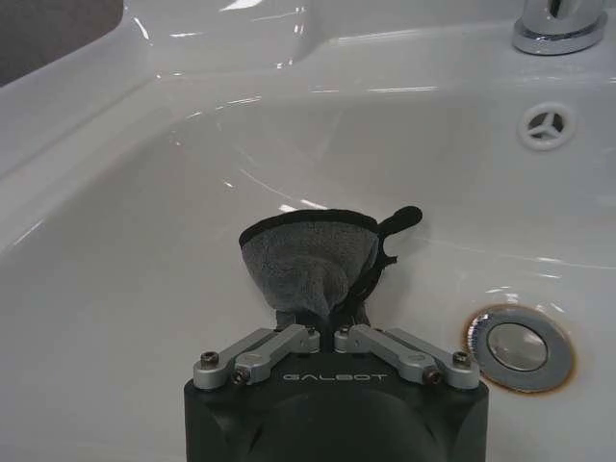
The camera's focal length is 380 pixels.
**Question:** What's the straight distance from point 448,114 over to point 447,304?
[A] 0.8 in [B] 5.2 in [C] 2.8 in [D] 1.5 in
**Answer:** B

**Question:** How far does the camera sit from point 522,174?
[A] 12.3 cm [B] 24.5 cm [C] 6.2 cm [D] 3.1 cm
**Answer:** B

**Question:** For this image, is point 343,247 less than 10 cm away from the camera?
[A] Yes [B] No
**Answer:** B

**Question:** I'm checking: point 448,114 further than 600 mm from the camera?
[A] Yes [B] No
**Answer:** B

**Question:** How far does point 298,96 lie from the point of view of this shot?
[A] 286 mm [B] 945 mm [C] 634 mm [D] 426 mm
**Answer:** A

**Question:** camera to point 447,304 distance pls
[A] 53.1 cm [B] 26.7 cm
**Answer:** B

